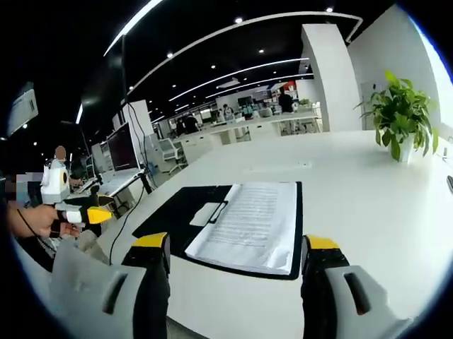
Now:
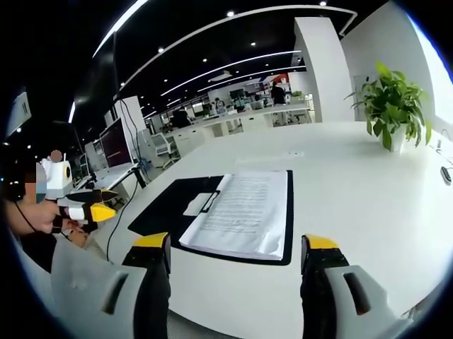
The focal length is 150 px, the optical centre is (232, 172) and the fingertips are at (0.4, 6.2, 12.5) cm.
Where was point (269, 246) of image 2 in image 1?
[277, 260]
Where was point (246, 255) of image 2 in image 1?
[254, 269]
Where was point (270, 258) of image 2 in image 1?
[278, 272]
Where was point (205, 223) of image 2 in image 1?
[212, 235]
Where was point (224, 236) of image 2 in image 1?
[231, 249]
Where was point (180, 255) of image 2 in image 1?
[185, 266]
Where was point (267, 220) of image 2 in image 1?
[276, 234]
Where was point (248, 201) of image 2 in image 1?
[256, 213]
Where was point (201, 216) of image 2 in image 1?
[208, 227]
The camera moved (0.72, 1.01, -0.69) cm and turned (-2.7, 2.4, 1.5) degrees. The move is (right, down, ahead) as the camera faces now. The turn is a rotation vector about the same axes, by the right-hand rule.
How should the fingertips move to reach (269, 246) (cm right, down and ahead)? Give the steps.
Same point in image 1: (277, 260)
Lens distortion: too large to triangulate
Estimated depth: about 22.5 cm
Right of the camera: about 6.2 cm
Down from the camera: about 12.4 cm
Offset = (right, down, depth) - fingertips = (6.2, 12.4, 22.5) - (0.4, 6.2, 12.5) = (5.8, 6.2, 10.0) cm
Between the fingers? no
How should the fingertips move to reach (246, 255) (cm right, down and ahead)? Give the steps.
Same point in image 1: (254, 269)
Lens distortion: too large to triangulate
Estimated depth: about 23.0 cm
Right of the camera: about 2.5 cm
Down from the camera: about 14.3 cm
Offset = (right, down, depth) - fingertips = (2.5, 14.3, 23.0) - (0.4, 6.2, 12.5) = (2.1, 8.1, 10.5) cm
Between the fingers? no
